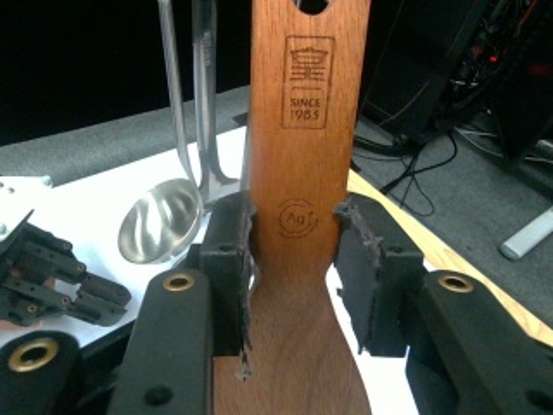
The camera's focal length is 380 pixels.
Is the point at (362, 280) less than 0.1 meters away from where the picture was taken? Reply YES or NO.

YES.

Depth estimate for the point at (125, 130), please. Give it in meters.

1.41

So how far away from us is the point at (294, 210) in this picture? Give it in meters.

0.09

Tell me the distance from the viewpoint to the point at (526, 118). Give it in meters.

1.51

How much distance separates the camera from the point at (534, 210)? Give it in meters.

1.53

i need the depth for the point at (97, 82)
Give it in meters.

1.22

